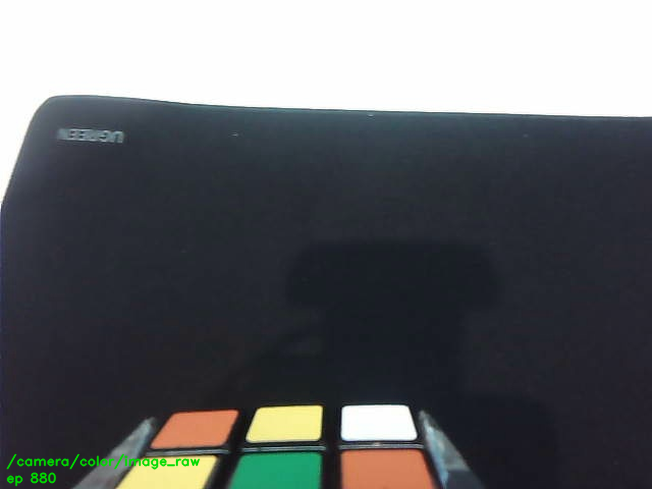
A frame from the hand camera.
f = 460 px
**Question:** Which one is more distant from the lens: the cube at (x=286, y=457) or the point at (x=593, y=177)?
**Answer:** the point at (x=593, y=177)

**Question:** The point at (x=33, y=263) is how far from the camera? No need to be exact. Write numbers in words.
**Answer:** twenty-two centimetres

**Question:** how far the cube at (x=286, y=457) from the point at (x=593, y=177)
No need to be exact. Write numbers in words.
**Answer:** seventeen centimetres

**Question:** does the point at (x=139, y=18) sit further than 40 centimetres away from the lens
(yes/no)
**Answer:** no

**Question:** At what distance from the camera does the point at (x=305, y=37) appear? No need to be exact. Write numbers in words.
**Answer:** twenty-four centimetres

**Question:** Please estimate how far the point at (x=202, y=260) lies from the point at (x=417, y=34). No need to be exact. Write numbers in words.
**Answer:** fifteen centimetres

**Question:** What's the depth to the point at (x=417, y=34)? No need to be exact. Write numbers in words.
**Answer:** twenty-three centimetres

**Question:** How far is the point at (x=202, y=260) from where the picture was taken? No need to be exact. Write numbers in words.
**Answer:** twenty-one centimetres

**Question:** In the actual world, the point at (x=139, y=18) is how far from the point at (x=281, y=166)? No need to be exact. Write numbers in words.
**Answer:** thirteen centimetres

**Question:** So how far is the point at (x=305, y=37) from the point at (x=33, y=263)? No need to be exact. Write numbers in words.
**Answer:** seventeen centimetres

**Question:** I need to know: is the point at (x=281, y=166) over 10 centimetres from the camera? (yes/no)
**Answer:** yes

